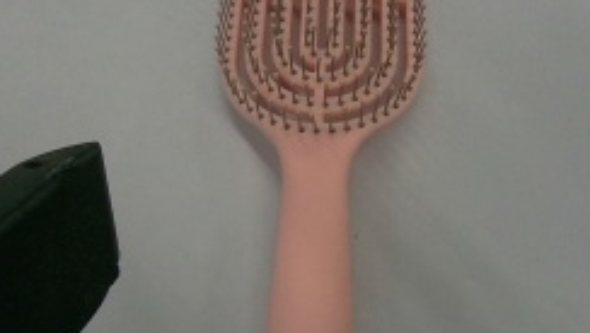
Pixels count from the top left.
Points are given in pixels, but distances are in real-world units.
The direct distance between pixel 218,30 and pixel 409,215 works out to 9.6 cm.
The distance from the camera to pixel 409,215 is 17.7 cm.
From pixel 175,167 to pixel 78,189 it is 10.4 cm.
